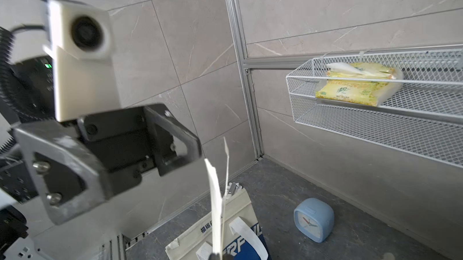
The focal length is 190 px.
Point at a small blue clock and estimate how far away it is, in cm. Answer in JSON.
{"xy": [313, 220], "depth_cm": 52.7}
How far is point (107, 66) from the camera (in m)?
0.168
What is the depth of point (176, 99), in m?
0.738
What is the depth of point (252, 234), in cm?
42.0
